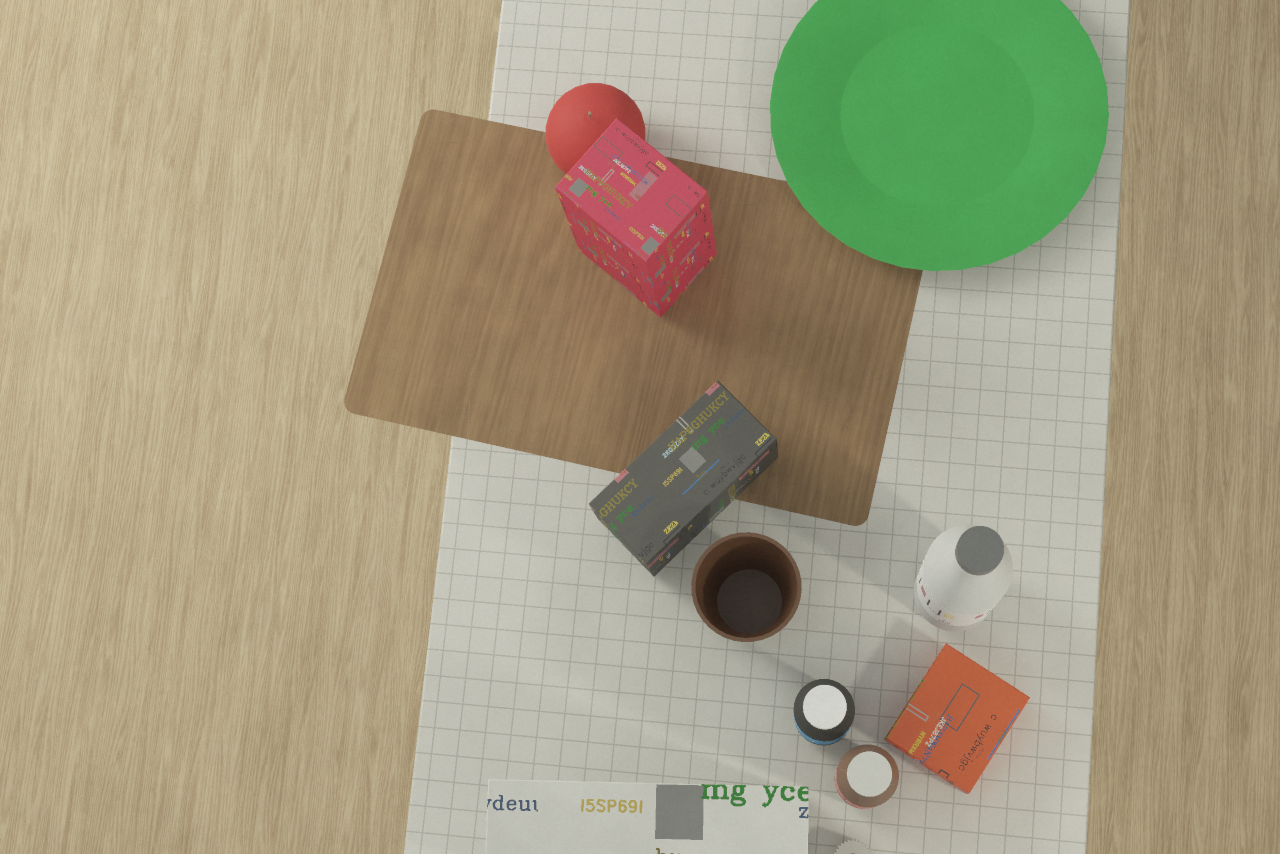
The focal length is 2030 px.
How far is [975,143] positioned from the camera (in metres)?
1.588

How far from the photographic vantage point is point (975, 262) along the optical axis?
155.6cm

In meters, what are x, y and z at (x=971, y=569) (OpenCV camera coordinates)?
(0.212, 0.091, 1.297)

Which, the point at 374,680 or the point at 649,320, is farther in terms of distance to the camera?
the point at 374,680

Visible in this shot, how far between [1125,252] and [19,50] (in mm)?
1265

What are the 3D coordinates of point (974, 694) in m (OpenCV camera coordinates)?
(0.244, 0.195, 1.480)

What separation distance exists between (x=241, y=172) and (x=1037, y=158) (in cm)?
103.1

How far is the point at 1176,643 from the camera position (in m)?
2.093

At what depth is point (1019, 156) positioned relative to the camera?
5.194 ft

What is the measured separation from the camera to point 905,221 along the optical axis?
1.575 m

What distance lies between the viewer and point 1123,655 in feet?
6.873

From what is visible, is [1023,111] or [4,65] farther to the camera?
[4,65]

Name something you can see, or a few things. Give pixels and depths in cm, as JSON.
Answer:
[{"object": "bottle", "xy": [823, 711], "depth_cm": 140.5}]

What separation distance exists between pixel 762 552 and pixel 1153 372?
0.823m

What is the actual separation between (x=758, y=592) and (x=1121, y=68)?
0.503 metres

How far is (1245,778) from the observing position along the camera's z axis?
6.762 ft

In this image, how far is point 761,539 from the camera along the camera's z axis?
4.755ft

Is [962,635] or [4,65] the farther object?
[4,65]
